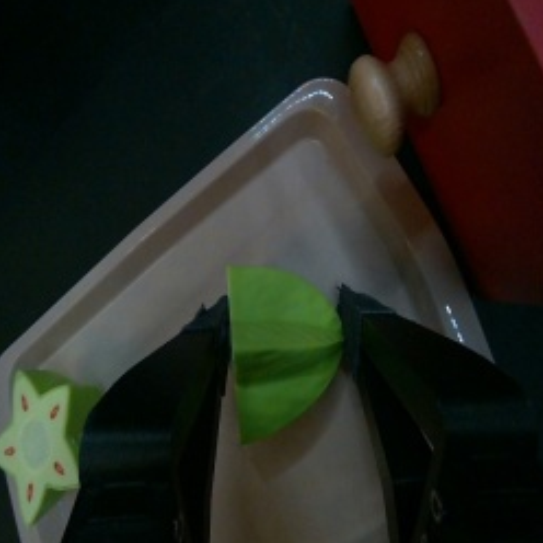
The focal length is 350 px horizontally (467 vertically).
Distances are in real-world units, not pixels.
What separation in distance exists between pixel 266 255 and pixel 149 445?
3.98 inches

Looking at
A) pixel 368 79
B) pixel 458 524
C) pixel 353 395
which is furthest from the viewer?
pixel 353 395

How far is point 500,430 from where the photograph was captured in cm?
7.1

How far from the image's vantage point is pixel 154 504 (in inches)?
2.66

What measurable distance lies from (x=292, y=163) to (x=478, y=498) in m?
0.125

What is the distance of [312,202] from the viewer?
0.529 ft

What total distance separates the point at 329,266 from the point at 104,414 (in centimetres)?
10.7

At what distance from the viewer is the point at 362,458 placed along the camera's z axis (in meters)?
0.146

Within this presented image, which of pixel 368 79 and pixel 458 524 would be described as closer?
pixel 458 524

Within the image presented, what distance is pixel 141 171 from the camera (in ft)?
0.619

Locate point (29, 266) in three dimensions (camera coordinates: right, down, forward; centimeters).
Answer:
(-14.3, -0.2, 20.0)

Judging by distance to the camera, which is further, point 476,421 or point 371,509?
point 371,509

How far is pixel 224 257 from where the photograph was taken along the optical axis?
167 millimetres

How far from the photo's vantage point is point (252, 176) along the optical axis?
0.167 m

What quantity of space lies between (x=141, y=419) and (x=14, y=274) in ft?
0.598

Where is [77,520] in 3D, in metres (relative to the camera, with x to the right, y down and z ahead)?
(-0.037, 0.036, 0.066)

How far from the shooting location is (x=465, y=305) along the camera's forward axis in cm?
14.0

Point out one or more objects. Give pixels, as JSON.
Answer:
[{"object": "tray", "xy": [318, 134]}]
